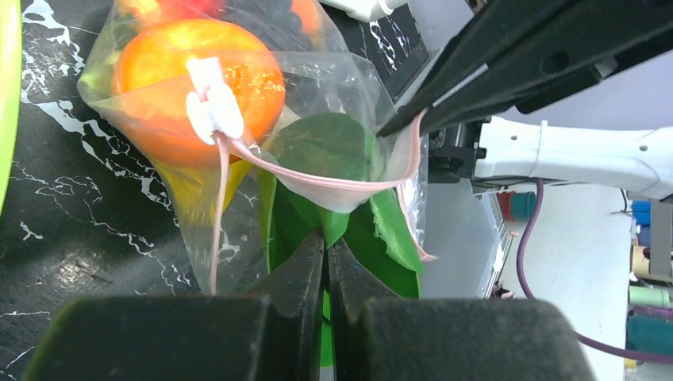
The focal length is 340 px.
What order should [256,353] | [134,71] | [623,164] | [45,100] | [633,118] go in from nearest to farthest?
[256,353] → [134,71] → [45,100] → [623,164] → [633,118]

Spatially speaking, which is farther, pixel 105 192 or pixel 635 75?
pixel 635 75

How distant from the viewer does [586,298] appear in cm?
215.7

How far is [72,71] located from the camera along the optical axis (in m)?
0.25

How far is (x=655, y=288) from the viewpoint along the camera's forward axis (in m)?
2.14

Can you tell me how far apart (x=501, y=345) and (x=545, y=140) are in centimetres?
43.0

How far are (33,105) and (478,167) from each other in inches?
16.61

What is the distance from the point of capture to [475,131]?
41.8 centimetres

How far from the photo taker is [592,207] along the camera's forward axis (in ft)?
8.45

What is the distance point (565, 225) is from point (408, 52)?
262.7 cm

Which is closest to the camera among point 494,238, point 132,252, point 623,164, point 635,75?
point 132,252

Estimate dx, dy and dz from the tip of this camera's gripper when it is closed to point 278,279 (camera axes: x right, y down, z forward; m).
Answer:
(-0.011, 0.004, -0.062)

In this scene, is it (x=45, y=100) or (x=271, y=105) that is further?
(x=45, y=100)

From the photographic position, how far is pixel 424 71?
2.071ft

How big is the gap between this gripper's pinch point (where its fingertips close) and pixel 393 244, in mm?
30

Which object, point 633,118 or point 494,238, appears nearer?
point 633,118

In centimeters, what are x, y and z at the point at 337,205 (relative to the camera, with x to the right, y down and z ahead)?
(0.3, 0.4, 12.5)

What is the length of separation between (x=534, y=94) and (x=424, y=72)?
19.40 inches

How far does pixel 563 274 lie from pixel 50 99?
2820 millimetres

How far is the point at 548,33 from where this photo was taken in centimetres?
12.9

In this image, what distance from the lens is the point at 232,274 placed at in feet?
1.13

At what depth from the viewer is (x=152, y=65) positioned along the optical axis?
0.516 feet

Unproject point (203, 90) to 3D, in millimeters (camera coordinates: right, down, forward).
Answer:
(-50, -41, 136)

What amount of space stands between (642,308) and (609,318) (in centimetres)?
25.7

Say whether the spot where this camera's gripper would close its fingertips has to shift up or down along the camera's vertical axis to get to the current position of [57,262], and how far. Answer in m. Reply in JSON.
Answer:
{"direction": "down", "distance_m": 0.031}

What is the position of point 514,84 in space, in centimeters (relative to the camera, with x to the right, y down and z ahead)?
(7.7, -4.5, 14.1)

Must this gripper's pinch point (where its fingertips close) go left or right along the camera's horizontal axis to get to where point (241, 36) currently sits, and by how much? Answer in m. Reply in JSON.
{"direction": "left", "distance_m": 0.044}
